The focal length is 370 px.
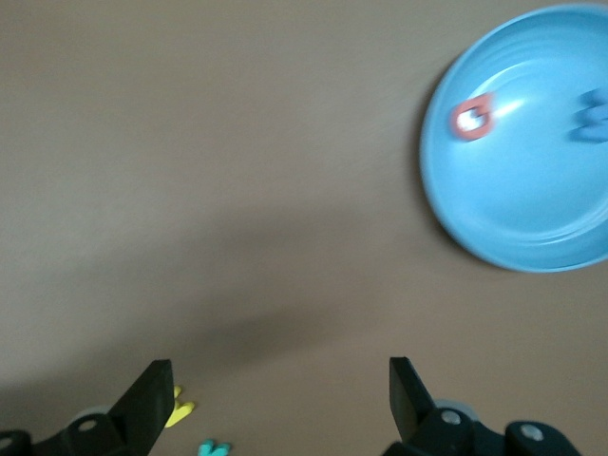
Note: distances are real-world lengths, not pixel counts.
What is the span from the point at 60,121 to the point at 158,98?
9.1 cm

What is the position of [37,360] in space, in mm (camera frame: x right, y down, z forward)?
(-264, 129, 357)

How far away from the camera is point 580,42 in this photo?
0.911 feet

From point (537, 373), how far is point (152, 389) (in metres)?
0.341

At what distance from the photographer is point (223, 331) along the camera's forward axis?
342mm

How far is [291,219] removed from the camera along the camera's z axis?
12.68 inches

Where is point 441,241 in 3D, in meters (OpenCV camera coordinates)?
(0.117, 0.011, 0.317)

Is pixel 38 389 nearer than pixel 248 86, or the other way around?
pixel 248 86

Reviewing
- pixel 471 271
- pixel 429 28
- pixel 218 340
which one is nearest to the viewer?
pixel 429 28

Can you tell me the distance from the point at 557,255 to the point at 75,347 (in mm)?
443

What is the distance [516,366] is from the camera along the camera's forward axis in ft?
1.086

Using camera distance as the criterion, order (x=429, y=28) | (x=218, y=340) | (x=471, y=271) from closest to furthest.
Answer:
1. (x=429, y=28)
2. (x=471, y=271)
3. (x=218, y=340)

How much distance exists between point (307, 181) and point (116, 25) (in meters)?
0.207

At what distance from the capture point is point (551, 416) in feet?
1.104

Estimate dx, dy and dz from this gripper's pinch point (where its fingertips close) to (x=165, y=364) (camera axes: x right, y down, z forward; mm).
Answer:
(-44, -7, -22)

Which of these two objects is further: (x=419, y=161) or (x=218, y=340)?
(x=218, y=340)

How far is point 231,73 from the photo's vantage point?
30.6cm

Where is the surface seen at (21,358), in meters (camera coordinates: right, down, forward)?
(-0.280, 0.127, 0.358)

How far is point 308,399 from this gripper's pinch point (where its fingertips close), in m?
0.210

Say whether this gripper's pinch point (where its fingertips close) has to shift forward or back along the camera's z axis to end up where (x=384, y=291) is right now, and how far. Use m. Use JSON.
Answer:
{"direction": "forward", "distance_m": 0.163}

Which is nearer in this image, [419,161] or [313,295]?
[419,161]

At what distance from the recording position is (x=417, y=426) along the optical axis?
11.2cm

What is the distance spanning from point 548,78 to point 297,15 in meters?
0.207

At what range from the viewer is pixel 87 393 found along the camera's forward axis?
0.360 m

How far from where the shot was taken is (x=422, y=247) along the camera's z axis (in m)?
0.319

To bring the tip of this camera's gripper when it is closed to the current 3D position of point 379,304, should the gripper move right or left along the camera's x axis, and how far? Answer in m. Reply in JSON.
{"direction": "right", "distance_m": 0.077}

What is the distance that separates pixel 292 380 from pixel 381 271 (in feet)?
0.439
